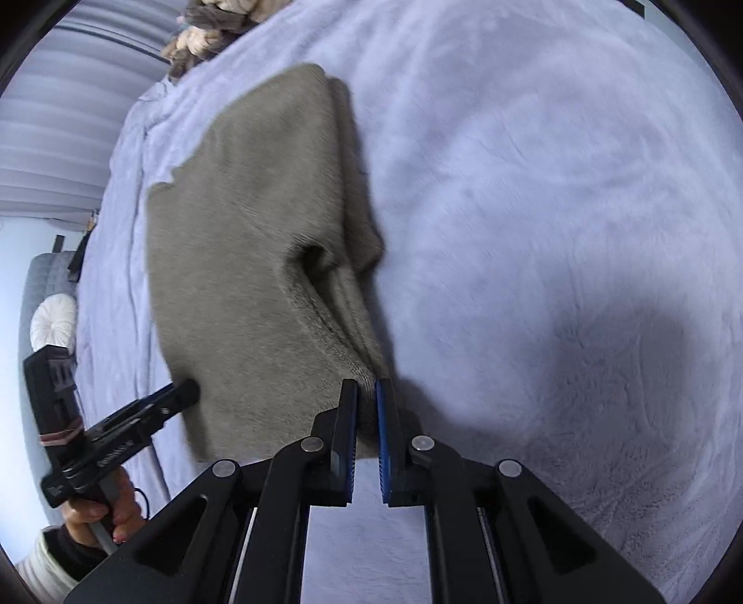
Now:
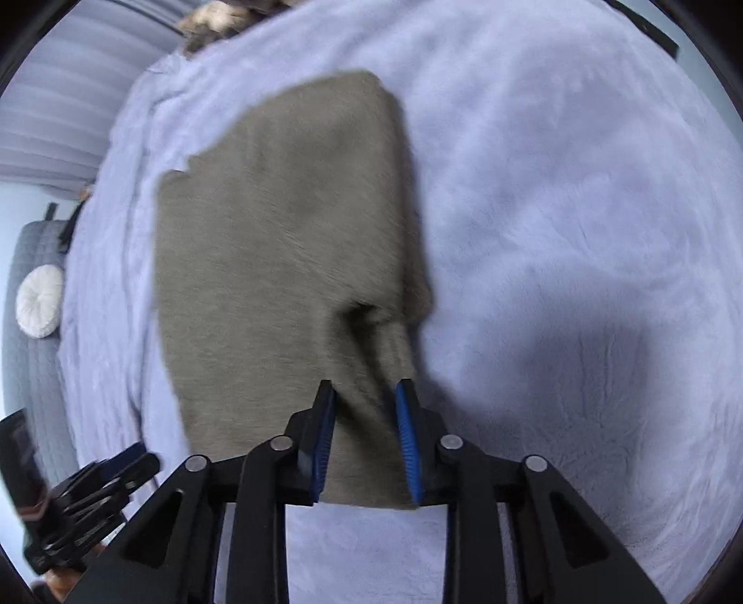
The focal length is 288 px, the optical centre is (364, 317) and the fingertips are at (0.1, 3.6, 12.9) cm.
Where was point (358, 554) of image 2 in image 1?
[340, 532]
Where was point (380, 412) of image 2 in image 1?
[347, 350]
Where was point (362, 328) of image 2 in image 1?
[318, 277]
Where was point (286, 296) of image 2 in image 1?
[248, 263]
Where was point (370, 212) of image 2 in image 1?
[310, 171]
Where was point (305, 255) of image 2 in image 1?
[261, 222]
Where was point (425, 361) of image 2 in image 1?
[380, 305]
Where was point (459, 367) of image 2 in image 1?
[412, 303]
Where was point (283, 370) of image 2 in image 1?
[254, 332]
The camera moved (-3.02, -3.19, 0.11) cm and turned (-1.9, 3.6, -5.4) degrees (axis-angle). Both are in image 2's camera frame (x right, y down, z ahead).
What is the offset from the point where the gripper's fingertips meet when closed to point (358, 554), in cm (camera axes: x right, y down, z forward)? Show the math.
In image 1: (340, 532)
Lens distortion: too large to triangulate
Depth by eye ≈ 13.7 cm
Right of the camera ≈ -0.3 cm
Down from the camera ≈ 15.1 cm
From the fingertips = (right, down, depth) - fingertips = (-0.3, 15.1, 13.7) - (0.1, 3.6, 12.9) = (-0.4, 11.5, 0.8) cm
Between the fingers? no
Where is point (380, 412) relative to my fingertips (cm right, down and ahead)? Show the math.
In image 1: (347, 350)
Lens distortion: small
With the camera's turn undone = (347, 350) rotated by (1.9, -3.6, 5.4) degrees = (326, 338)
Disparity in y = 338 - 412 = -74 px
Pixels from centre = 338 - 317 = 21 px
Depth = (focal length × move down - pixels from centre × move ahead) / disparity = (288 × (-3.19) - 21 × 0.11) / (-74) = (-918.72 - 2.31) / (-74) = -921.03 / (-74) = 12.4 cm
Right of the camera ≈ 0.7 cm
Down from the camera ≈ 4.3 cm
From the fingertips = (right, down, depth) - fingertips = (0.7, 4.3, 12.4) - (0.1, 3.6, 12.9) = (0.6, 0.7, -0.5) cm
Between the fingers? yes
